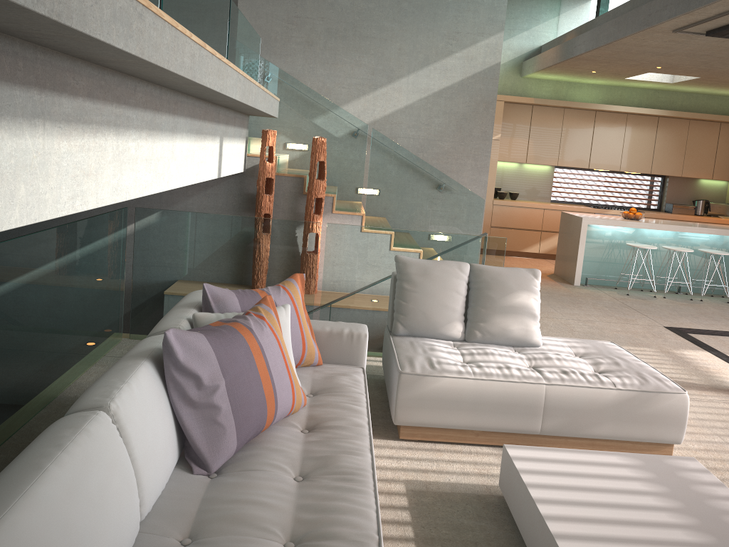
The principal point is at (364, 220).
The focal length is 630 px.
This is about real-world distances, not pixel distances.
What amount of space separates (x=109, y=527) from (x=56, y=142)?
1.28m

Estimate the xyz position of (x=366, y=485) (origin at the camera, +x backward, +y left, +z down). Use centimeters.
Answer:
(-214, -1, 90)

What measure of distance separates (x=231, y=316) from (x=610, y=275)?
689 cm

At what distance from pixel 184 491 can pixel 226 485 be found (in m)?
0.13

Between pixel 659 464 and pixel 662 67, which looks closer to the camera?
pixel 659 464

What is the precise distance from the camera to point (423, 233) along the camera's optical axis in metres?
4.62

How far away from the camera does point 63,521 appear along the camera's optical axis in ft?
4.52

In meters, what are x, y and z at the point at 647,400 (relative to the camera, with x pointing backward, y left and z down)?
(-3.35, -1.51, 0.96)

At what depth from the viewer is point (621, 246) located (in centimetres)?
839

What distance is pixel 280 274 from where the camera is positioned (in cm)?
461

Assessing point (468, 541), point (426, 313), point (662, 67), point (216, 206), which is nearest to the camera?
point (468, 541)

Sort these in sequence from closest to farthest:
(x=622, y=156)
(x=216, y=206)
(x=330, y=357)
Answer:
(x=330, y=357) → (x=216, y=206) → (x=622, y=156)

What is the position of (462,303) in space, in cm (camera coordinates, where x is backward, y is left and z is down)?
(-398, -62, 53)

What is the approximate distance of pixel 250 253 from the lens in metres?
4.59

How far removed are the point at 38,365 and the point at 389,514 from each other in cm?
198

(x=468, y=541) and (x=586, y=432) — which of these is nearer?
(x=468, y=541)

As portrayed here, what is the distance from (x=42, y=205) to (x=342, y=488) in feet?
4.54

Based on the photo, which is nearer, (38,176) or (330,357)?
(38,176)

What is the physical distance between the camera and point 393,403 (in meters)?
3.36

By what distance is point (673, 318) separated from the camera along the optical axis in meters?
6.87

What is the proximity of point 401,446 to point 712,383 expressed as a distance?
2.86 metres

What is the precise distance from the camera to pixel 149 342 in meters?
2.36

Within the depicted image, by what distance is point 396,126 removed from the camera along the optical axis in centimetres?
794
